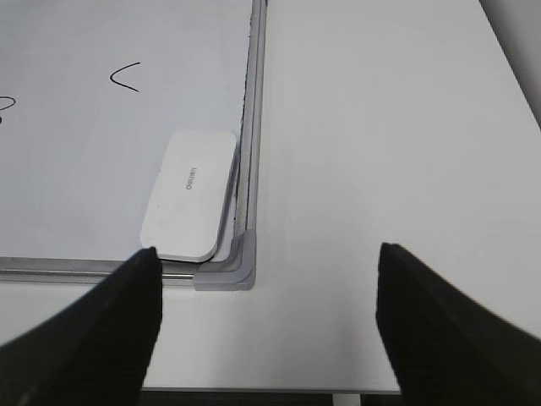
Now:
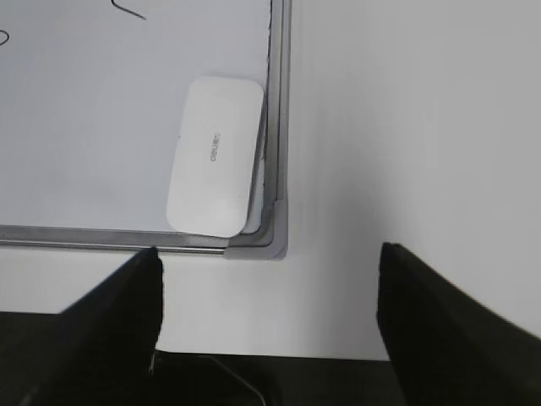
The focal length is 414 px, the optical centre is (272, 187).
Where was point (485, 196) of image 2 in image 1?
[437, 232]
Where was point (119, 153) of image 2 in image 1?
[101, 193]
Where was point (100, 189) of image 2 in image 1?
[78, 223]
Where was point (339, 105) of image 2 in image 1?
[303, 158]
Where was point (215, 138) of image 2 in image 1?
[192, 171]
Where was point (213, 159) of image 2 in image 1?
[189, 188]
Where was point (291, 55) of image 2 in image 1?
[262, 120]
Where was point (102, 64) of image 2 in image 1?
[95, 124]
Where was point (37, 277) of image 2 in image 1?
[1, 306]
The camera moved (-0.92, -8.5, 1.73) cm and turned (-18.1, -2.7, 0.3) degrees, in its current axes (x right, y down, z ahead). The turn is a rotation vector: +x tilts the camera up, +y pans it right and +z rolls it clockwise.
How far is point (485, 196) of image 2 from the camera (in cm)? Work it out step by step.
Same point in image 1: (437, 232)
Lens distortion: small
Corrected for the turn = (437, 232) rotated by (18.1, 2.7, -0.3) degrees = (463, 98)
Disparity in y = 98 - 196 = -98 px
Pixels from centre = 98 - 187 = -89 px
Depth = (focal length * move down - pixels from centre * move ahead) / disparity = (414 * (-8.5) - (-89) * 1.73) / (-98) = (-3519 - (-153.97)) / (-98) = -3365.03 / (-98) = 34.3 cm
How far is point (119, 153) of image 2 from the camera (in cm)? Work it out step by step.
Same point in image 1: (101, 193)
Lens distortion: small
Corrected for the turn = (101, 193) rotated by (18.1, 2.7, -0.3) degrees = (116, 60)
Disparity in y = 60 - 153 = -93 px
Pixels from centre = 60 - 187 = -127 px
Depth = (focal length * move down - pixels from centre * move ahead) / disparity = (414 * (-8.5) - (-127) * 1.73) / (-93) = (-3519 - (-219.71)) / (-93) = -3299.29 / (-93) = 35.5 cm
